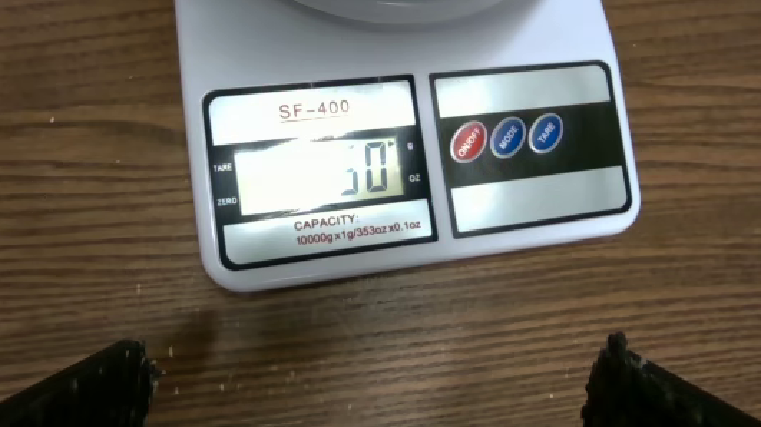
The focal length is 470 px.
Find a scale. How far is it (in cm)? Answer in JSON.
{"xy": [191, 30], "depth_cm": 14.8}
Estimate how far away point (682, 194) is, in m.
0.19
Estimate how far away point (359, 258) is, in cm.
14.8
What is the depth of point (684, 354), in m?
0.17
